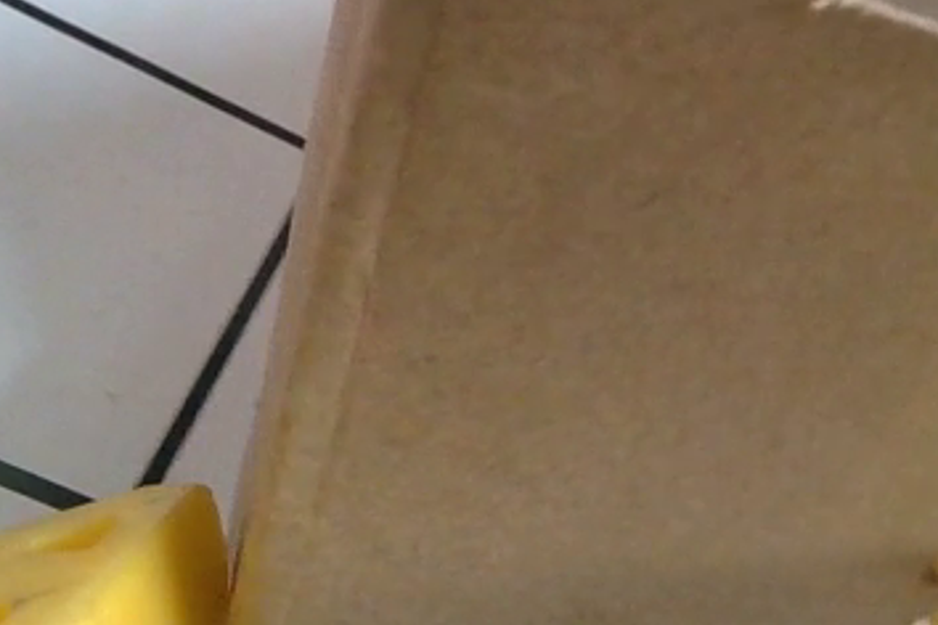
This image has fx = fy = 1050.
gripper lateral delta to the cardboard seen at (711, 266) ... right 0.8 cm
fingers-to-cardboard seen at (711, 266) vertical offset, tool frame ... up 3.8 cm
